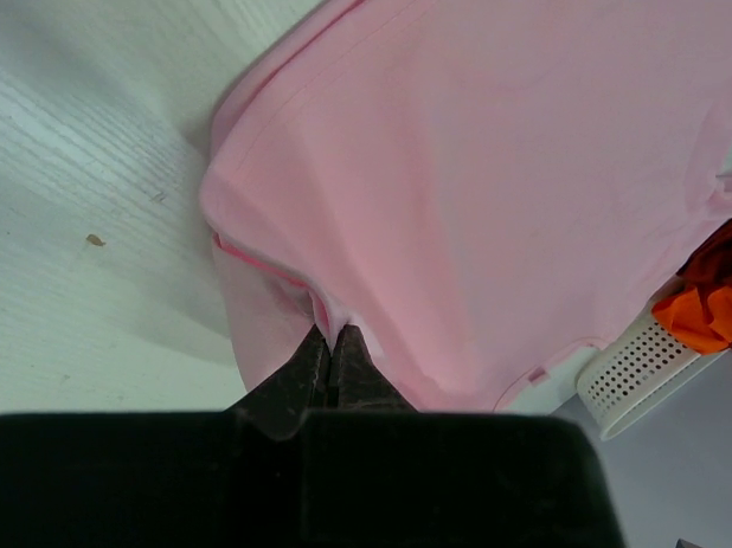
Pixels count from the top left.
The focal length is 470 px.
Seen from the camera, which is farther off, the spot at x=166, y=62 or the spot at x=508, y=443?
A) the spot at x=166, y=62 B) the spot at x=508, y=443
A

Does the spot at x=490, y=44 appear closer to the camera than the spot at x=87, y=128 in this picture?
A) No B) Yes
A

What's the camera's distance to the spot at x=598, y=127?
A) 12 in B) 23 in C) 45 in D) 90 in
A

